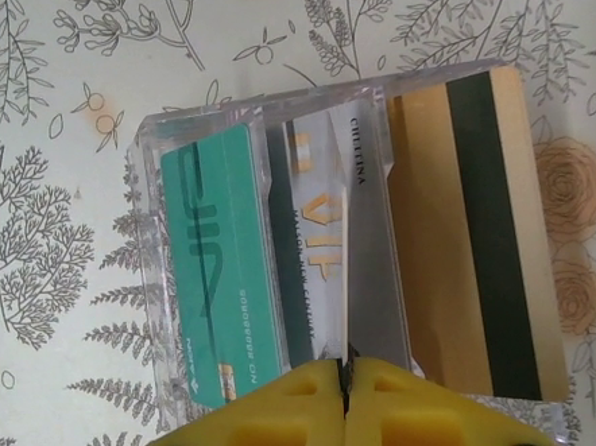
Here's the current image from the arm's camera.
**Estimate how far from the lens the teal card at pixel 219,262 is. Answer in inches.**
6.4 inches.

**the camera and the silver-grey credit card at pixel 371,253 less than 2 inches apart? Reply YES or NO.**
NO.

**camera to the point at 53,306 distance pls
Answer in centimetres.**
That's 19.5 centimetres.

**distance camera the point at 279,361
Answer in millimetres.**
Approximately 145 millimetres.

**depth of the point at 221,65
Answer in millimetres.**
The point at 221,65 sits about 194 millimetres away.

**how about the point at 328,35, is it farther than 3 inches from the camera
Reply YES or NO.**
YES.

